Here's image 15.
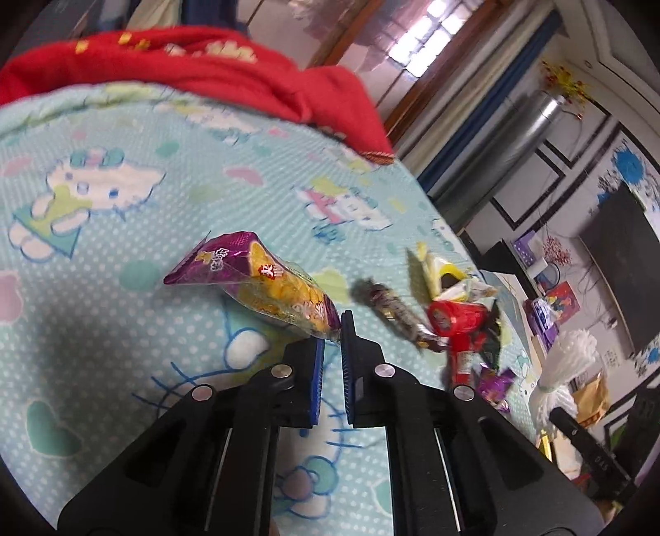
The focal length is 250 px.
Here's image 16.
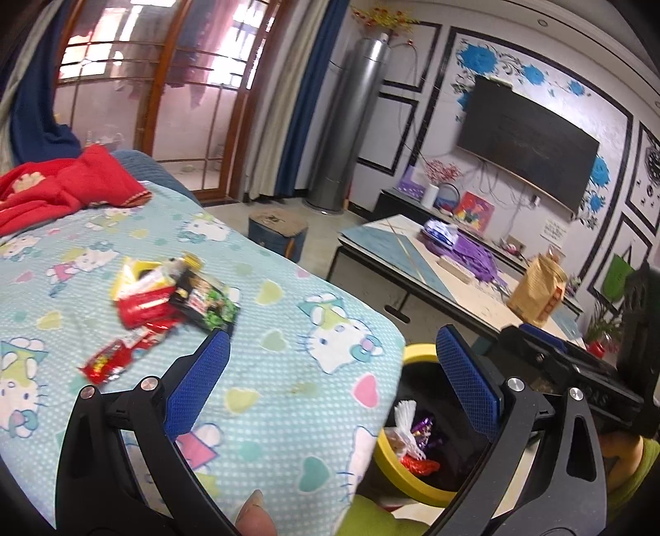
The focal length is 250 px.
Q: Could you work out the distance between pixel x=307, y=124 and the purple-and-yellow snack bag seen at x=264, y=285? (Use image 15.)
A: around 36.1cm
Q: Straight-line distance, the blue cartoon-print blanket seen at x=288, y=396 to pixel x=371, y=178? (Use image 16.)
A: around 246.6cm
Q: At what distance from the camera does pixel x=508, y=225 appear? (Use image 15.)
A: around 199.7cm
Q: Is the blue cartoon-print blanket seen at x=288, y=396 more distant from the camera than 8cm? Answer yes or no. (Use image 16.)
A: yes
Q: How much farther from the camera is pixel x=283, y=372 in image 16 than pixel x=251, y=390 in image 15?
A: 14.6cm
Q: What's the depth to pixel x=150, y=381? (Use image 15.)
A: around 7.9cm
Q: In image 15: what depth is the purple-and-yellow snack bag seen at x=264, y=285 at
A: around 8.6cm
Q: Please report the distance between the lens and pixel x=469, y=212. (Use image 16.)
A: around 191.7cm
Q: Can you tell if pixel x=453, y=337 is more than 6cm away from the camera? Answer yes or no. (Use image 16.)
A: yes
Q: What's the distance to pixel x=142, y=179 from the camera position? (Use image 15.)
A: around 13.7cm
